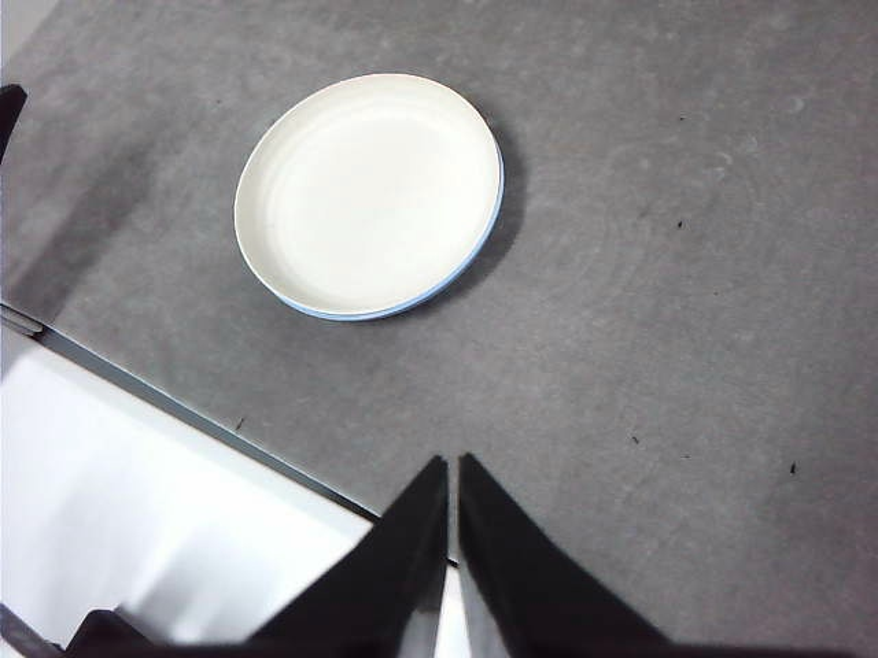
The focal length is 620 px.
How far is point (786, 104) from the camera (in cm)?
42.4
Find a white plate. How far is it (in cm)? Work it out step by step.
Location: (371, 191)
Edges: (274, 291), (465, 100)
Size in the image = sqrt((465 - 274)**2 + (291 - 100)**2) = 270 px
Real size ~ 19.9 cm
Distance from the camera = focal length * real size / size in the image = 620 * 19.9 / 270 = 45.7 cm
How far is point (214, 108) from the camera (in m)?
0.580
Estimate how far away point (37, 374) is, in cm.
50.7
